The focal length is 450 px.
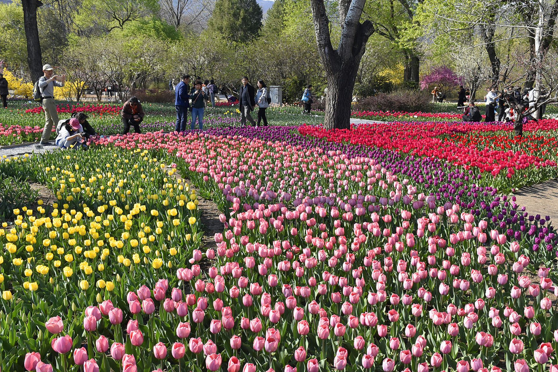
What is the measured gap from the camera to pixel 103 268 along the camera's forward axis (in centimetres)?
292

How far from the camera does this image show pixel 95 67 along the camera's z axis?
24703 mm

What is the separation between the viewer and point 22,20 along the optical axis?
1697 inches

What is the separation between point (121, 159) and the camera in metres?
7.05

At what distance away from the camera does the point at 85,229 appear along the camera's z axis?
12.4ft

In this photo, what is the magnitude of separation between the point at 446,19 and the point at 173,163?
20.7 meters

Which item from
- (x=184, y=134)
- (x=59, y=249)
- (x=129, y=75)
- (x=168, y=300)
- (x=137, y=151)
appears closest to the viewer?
(x=168, y=300)

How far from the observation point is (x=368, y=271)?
317 centimetres

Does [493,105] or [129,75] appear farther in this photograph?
[129,75]

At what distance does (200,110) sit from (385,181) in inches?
305

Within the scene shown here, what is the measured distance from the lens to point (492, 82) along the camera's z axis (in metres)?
24.6

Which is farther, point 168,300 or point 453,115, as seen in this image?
point 453,115

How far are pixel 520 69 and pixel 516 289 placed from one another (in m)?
25.9

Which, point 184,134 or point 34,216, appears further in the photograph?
point 184,134

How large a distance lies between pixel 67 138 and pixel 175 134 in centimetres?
208

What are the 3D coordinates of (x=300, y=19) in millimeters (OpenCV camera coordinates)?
(1671, -12887, 34594)

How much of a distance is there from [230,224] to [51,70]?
27.6 ft

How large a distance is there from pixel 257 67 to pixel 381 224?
2877 centimetres

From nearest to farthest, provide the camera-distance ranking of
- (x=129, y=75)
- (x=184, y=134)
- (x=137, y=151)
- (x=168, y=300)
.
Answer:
(x=168, y=300) → (x=137, y=151) → (x=184, y=134) → (x=129, y=75)

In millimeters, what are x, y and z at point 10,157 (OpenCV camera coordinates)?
(-4587, -485, 7676)

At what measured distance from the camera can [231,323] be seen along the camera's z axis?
2188 millimetres

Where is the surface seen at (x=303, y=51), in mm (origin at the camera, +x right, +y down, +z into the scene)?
(1607, -8730, 28984)

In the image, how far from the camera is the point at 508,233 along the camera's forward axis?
3.56 meters
